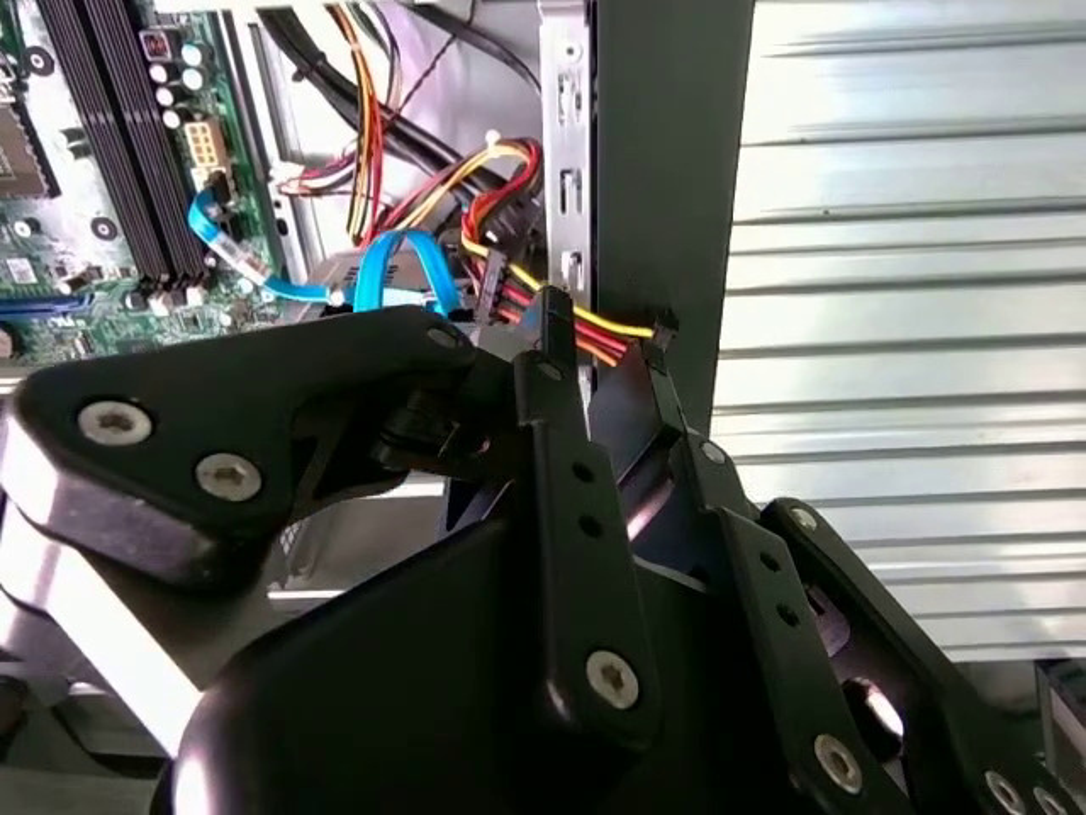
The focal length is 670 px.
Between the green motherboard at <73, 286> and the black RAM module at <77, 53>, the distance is 0.11 m.
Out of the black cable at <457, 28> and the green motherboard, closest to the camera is the black cable.
